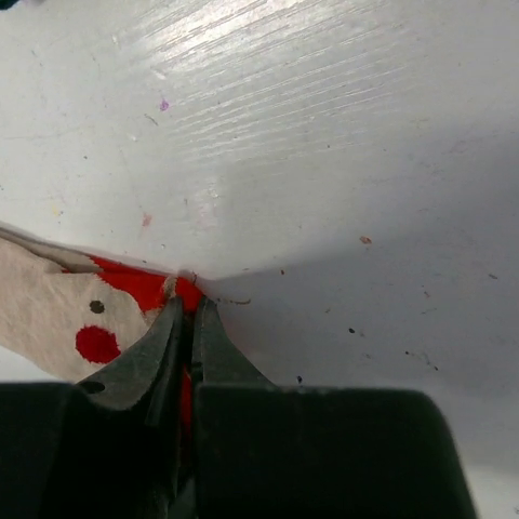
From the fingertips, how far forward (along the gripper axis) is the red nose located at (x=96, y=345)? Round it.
1 cm
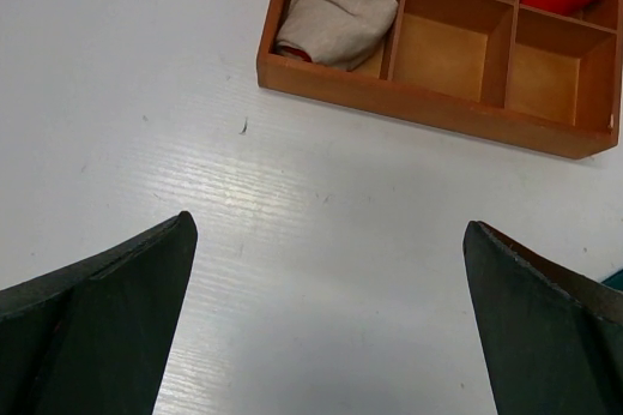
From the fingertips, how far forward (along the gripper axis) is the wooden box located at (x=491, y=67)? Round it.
21 cm
